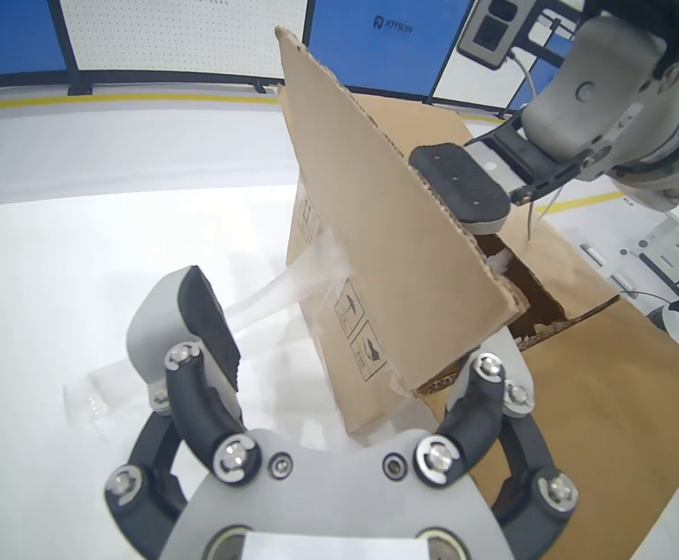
the white table located at (x=81, y=248) depth from viewpoint: 0.34 metres
viewer distance to the open cardboard box located at (x=593, y=400): 0.18 metres
the spot at (x=229, y=145) camera range: 1.62 metres
